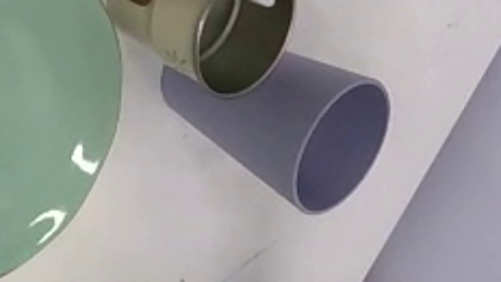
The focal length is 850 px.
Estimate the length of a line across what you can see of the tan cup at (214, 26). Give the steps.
Actual size ≈ 9.9 cm
Edge pixels: (117, 24), (290, 29)
Size in the image = √((290 - 117)² + (29 - 24)²) = 173 px
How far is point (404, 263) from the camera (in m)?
0.956
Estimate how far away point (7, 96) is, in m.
0.462
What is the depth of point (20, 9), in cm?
43.6
